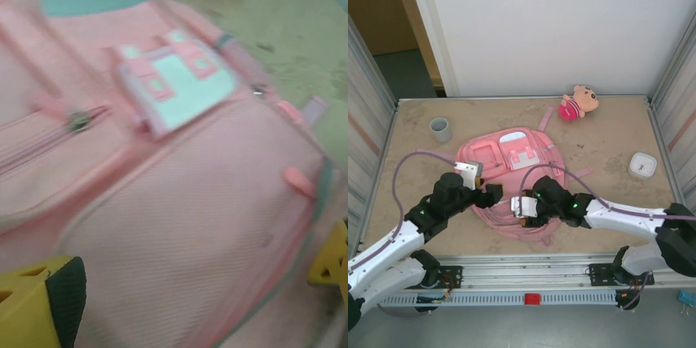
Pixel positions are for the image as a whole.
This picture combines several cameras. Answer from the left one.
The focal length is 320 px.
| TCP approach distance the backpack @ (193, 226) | 3.5 in |
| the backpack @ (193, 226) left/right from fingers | left 0.4 in |
